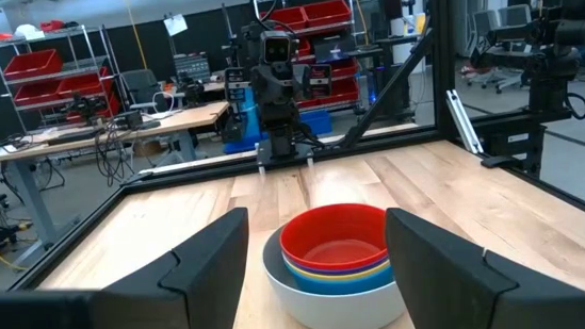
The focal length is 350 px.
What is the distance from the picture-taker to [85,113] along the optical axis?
2541 mm

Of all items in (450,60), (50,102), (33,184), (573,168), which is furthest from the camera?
(50,102)

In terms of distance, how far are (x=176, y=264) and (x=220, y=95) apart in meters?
3.369

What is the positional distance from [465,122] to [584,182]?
6.387ft

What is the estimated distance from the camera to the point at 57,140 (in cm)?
210.8

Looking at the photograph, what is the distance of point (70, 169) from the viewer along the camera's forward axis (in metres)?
4.129

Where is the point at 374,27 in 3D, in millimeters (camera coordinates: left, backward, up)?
(-885, -3739, 1486)

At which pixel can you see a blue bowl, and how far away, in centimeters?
(343, 284), 28.7 centimeters

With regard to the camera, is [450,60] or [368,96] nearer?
[450,60]

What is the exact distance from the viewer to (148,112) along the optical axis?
2749 mm

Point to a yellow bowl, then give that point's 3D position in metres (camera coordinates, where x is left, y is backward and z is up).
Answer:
(310, 275), at (-0.016, -0.300, -0.096)

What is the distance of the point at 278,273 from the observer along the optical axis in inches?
12.93

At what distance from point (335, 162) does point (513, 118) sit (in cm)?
39.9

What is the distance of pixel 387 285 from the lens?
0.276 meters

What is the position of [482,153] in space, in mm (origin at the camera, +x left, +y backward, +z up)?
(-350, -640, 20)

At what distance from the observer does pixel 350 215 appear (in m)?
0.397

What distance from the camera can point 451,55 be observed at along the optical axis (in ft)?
2.280

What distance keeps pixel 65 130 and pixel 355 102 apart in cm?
271.8

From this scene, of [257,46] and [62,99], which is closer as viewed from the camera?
[257,46]
